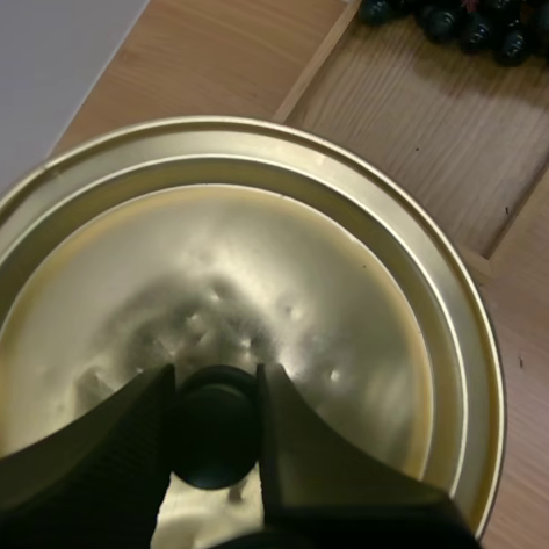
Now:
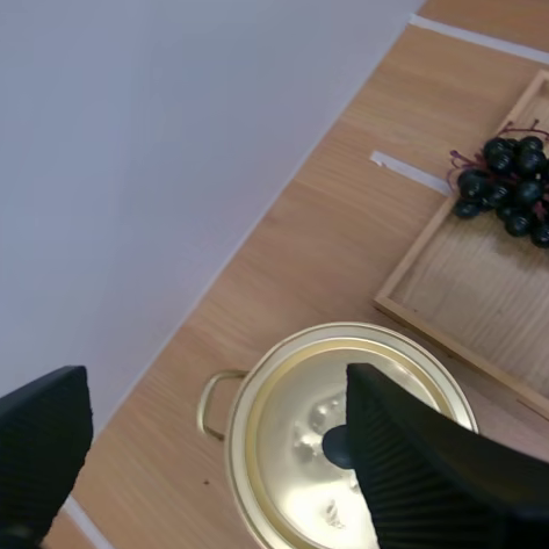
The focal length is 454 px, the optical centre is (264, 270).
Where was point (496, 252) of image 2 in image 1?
[414, 72]
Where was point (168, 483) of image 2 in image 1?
hidden
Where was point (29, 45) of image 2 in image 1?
out of view
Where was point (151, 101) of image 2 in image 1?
out of view
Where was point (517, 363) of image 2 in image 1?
[437, 213]
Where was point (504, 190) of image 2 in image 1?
out of view
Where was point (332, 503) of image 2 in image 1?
hidden
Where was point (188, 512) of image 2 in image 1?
hidden
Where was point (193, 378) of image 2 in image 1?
hidden
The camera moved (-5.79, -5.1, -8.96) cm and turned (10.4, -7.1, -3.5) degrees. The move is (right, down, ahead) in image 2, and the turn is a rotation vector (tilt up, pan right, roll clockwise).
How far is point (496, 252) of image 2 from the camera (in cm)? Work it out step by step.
Same point in image 1: (414, 72)
Lens distortion: small
With the camera's turn undone = (414, 72) rotated by (-10.4, 7.1, 3.5) degrees = (478, 167)
Shift in y = 167 − 252 = -85 px
Pixels from centre = 167 − 270 = -103 px
Depth = (focal length × move down − pixels from centre × move ahead) / shift = (454 × (-5.1) − (-103) × (-8.96)) / (-85) = (-2315.4 − 922.88) / (-85) = -3238.28 / (-85) = 38.1 cm
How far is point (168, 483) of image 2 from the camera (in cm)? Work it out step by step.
Same point in image 1: hidden, so can't triangulate
Depth ≈ 40.5 cm
